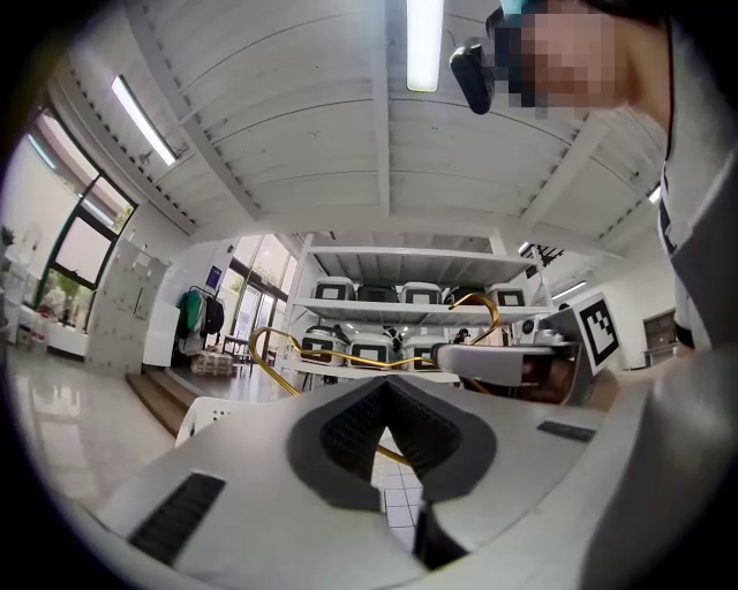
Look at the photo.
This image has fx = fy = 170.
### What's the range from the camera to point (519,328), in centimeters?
141.6 centimeters

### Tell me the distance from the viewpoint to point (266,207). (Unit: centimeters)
207.1 centimeters

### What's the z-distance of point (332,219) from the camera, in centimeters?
207.1 centimeters

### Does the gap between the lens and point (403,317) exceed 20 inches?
yes

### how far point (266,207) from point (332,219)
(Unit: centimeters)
101.9 centimeters

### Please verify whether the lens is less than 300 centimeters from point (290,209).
yes

